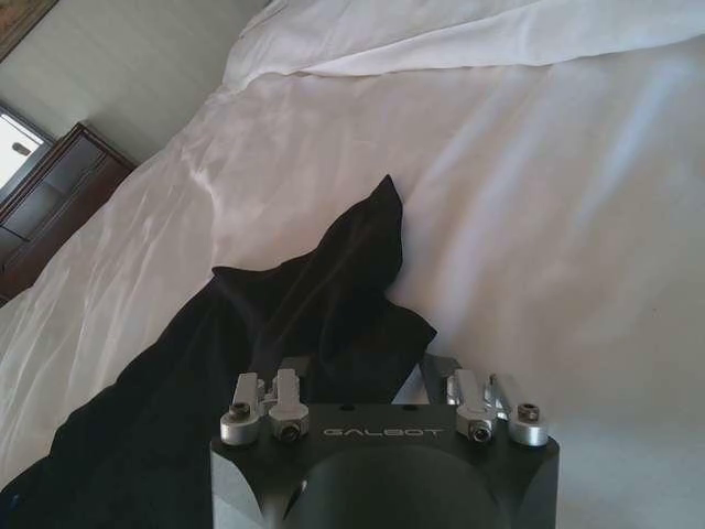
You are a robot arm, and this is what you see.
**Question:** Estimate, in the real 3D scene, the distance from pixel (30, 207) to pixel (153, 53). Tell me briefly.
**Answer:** About 50 inches.

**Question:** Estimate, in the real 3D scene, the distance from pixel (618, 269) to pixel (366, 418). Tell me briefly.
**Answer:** About 5 inches.

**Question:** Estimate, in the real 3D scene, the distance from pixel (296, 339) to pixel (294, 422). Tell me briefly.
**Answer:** About 5 inches.

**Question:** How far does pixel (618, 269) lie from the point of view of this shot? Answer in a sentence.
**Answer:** The camera is 7 inches from pixel (618, 269).

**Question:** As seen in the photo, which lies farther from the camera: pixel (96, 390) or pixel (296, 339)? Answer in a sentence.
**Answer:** It would be pixel (96, 390).

